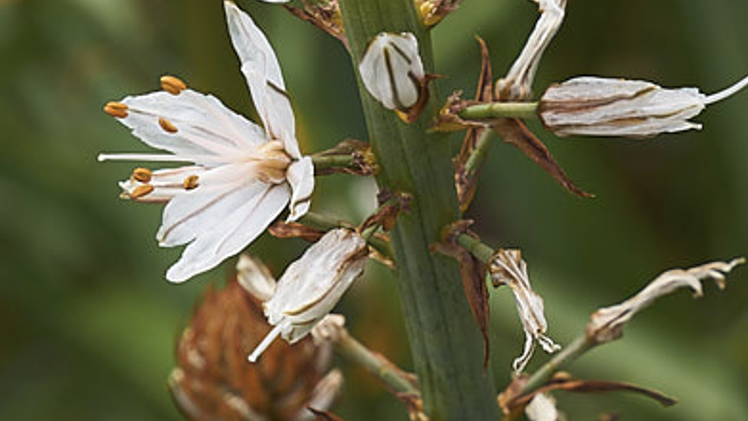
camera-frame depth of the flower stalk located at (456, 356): 14 inches
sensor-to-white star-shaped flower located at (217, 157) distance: 14 inches
